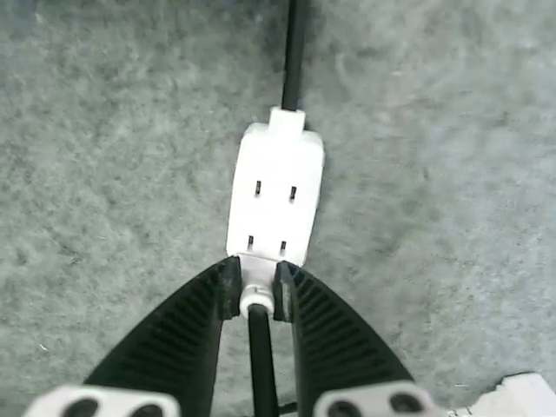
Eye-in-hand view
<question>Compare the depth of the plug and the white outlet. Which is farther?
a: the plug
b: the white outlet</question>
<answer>b</answer>
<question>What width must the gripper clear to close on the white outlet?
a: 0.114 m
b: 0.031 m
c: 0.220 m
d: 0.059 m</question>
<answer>b</answer>
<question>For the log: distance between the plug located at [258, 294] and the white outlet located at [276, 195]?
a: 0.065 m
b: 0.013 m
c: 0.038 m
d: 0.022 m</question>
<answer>c</answer>
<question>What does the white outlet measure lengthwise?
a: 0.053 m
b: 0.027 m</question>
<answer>a</answer>
